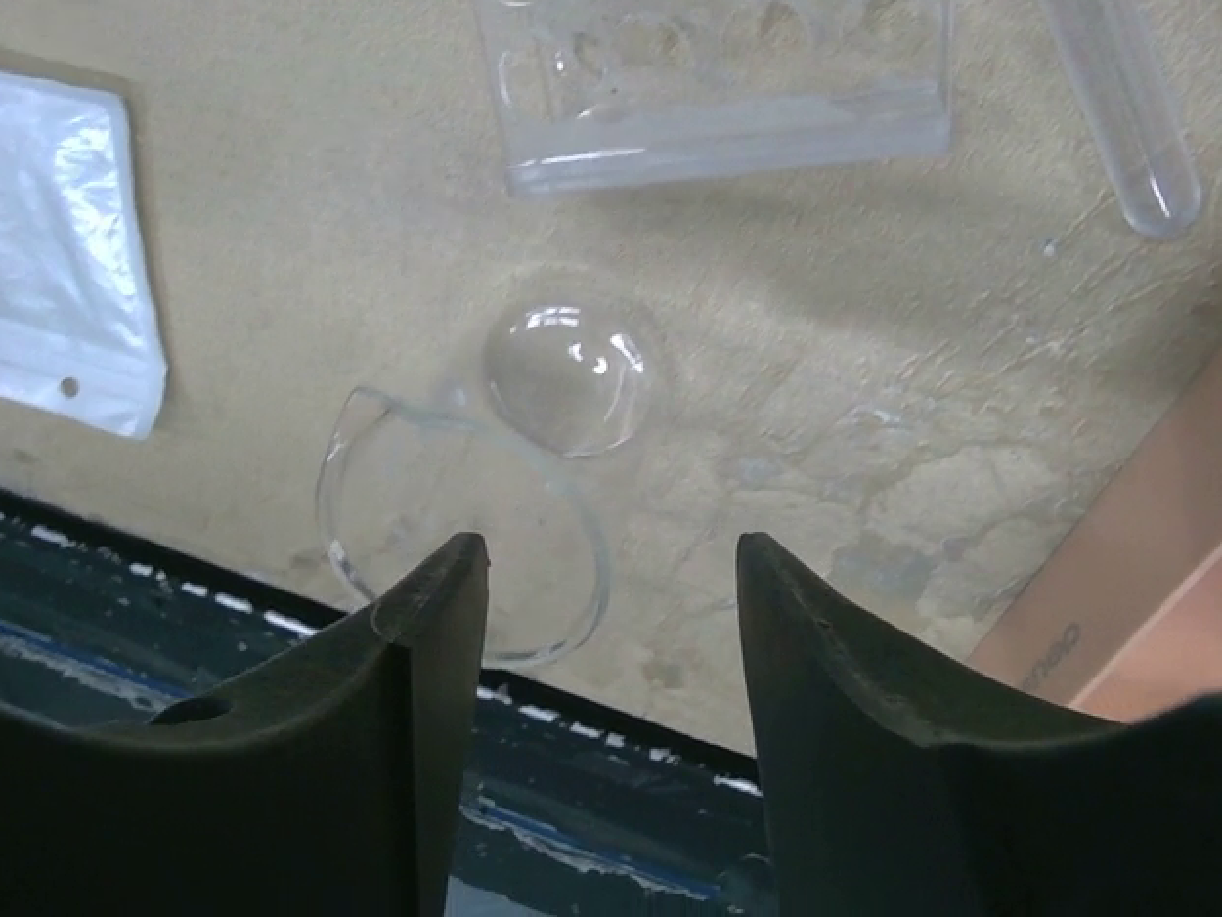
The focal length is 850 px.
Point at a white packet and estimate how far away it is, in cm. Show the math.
Position in the image: (26, 135)
Endpoints: (9, 76), (90, 424)
Size in pixels = sqrt((90 - 9)**2 + (424 - 76)**2) = 357 px
Actual size ~ 9.6 cm
Distance from the camera = focal length * actual size / size in pixels = 850 * 9.6 / 357 = 22.9 cm
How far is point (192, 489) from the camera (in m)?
0.268
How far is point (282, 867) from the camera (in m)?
0.061
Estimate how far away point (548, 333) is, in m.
0.207
